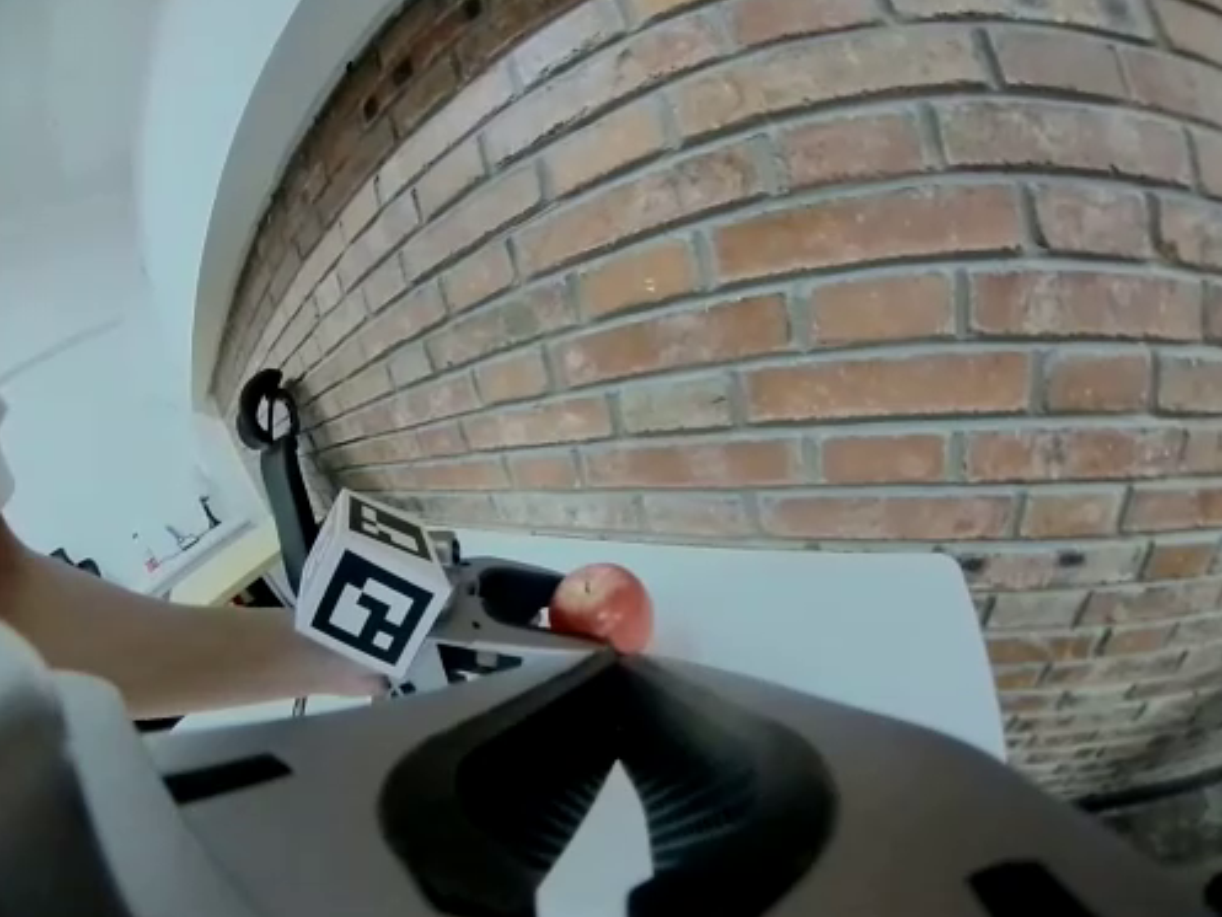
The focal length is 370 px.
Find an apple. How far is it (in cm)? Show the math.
Pixel: (598, 603)
Endpoints: (555, 588), (652, 618)
Size in the image = sqrt((652 - 555)^2 + (618 - 588)^2) = 102 px
Real size ≈ 7.4 cm
Distance from the camera = focal length * real size / size in the image = 370 * 7.4 / 102 = 26.8 cm
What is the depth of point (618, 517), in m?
0.43
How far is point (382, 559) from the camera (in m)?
0.16
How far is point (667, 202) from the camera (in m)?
0.25
